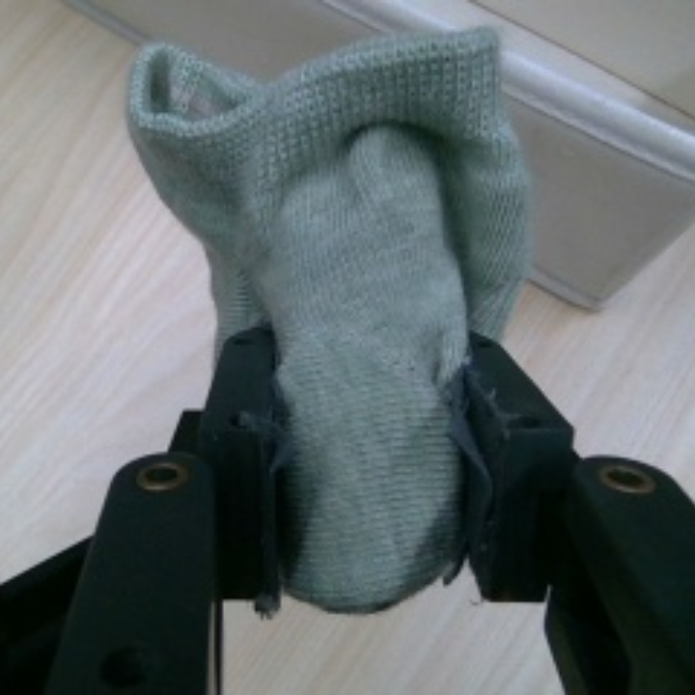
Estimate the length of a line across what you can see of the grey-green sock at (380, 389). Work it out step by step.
Physical span: about 7.5 cm
Endpoints: (309, 64), (423, 587)
Span in pixels = sqrt((423 - 309)^2 + (587 - 64)^2) = 535 px
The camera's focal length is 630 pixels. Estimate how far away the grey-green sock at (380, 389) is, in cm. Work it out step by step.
Distance from the camera = focal length * physical span / span in pixels = 630 * 7.5 / 535 = 8.8 cm
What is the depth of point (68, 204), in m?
0.292
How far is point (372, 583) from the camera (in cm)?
8.4
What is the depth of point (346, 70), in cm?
8.9
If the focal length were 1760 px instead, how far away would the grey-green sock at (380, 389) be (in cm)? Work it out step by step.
Distance from the camera = focal length * physical span / span in pixels = 1760 * 7.5 / 535 = 24.7 cm
